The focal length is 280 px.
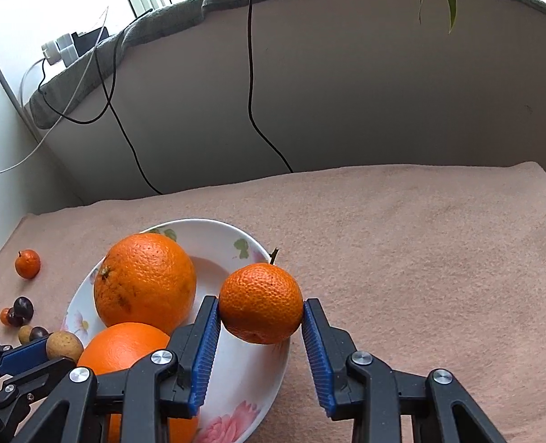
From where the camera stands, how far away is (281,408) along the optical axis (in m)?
0.13

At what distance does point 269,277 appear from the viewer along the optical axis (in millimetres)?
109

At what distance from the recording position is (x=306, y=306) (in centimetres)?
11.0

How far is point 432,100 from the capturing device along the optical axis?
30.1 cm

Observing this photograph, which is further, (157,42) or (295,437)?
(157,42)

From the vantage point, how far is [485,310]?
13.0 centimetres

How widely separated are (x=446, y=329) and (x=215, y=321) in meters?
0.13

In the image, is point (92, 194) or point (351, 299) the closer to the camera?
point (351, 299)

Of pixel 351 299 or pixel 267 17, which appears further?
pixel 267 17

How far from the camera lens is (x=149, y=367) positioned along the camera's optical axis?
0.07 meters

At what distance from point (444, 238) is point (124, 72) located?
430mm

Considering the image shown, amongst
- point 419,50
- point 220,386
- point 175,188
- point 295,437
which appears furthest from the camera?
point 175,188

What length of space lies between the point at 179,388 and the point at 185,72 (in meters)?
0.36

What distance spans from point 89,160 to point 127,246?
423 mm

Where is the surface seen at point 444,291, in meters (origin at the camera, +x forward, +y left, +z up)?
(0.148, -0.110, -0.043)

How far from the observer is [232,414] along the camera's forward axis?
111mm

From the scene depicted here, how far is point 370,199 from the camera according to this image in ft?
0.70

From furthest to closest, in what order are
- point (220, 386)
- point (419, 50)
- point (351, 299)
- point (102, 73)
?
point (102, 73) > point (419, 50) > point (351, 299) > point (220, 386)

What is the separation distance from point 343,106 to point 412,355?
30.3 cm

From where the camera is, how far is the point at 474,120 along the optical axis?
304mm

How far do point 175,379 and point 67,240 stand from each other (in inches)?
12.83

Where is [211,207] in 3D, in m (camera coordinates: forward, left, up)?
(0.255, 0.058, 0.013)

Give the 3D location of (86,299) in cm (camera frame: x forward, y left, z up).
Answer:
(17.9, 14.9, -6.2)
